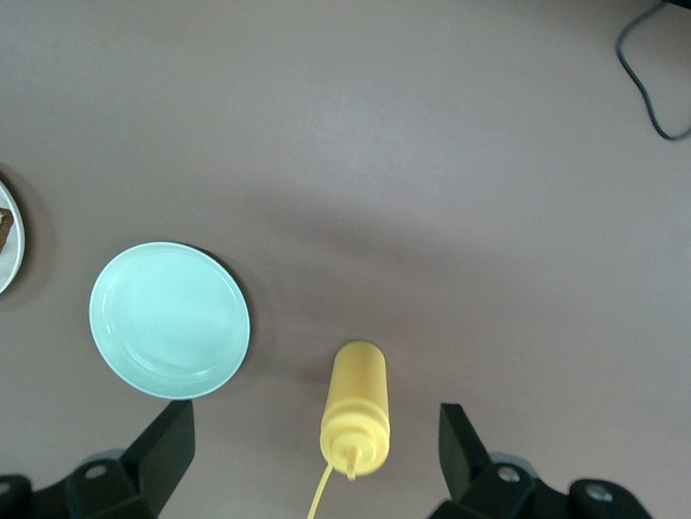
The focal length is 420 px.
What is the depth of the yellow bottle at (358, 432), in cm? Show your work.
Physical size ≈ 6.1 cm
Edges: (321, 427), (389, 437)
Size in the image = √((389 − 321)² + (437 − 427)²) = 69 px
Distance = focal length × physical size / size in the image = 420 × 6.1 / 69 = 37.1 cm
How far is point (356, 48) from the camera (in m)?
0.457
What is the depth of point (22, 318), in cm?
54.0
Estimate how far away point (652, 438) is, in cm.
52.6
